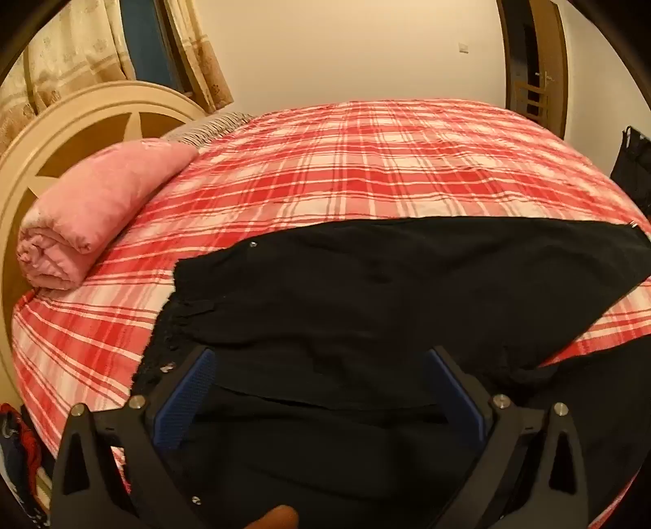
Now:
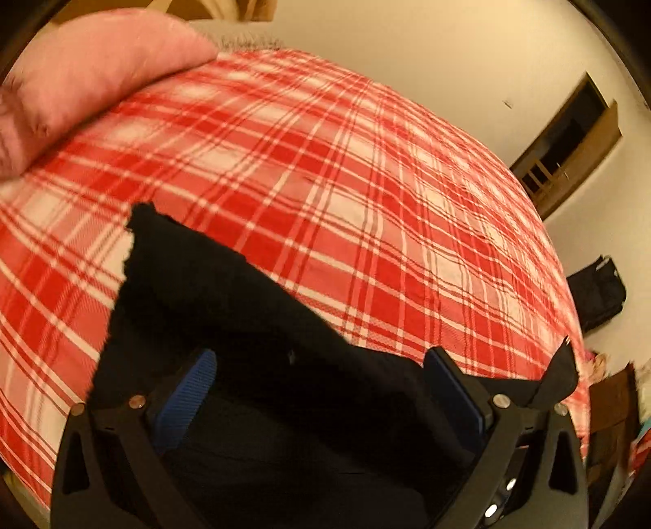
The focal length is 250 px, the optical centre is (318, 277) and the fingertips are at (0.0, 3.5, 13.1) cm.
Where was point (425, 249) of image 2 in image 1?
[401, 203]
